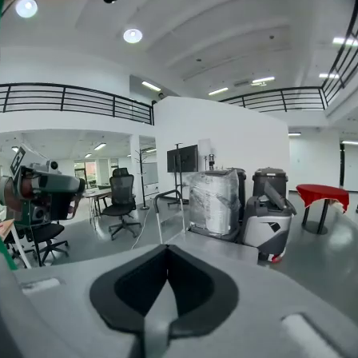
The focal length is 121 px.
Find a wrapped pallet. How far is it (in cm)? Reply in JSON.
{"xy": [215, 202], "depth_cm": 149.8}
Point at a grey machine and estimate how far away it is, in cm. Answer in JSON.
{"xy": [271, 218], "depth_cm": 103.4}
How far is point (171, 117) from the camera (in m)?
3.713
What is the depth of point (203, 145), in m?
2.689
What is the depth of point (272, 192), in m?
1.100
